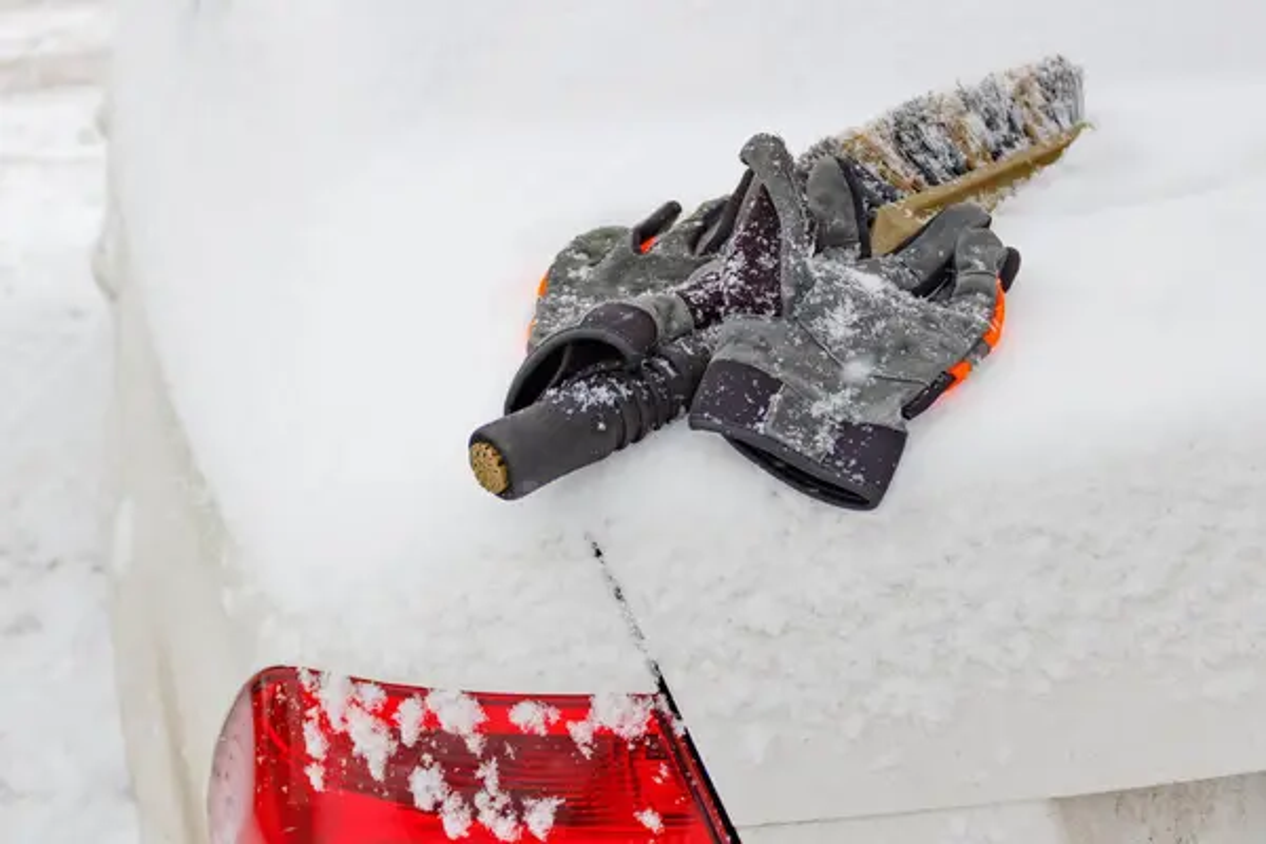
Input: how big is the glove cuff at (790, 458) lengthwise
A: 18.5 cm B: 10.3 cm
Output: B
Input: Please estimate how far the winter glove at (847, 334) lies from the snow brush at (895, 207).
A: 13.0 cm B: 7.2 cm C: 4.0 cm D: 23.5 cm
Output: D
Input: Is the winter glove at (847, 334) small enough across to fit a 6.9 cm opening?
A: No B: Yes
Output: A
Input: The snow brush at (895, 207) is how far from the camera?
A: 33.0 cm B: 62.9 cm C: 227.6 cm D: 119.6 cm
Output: D
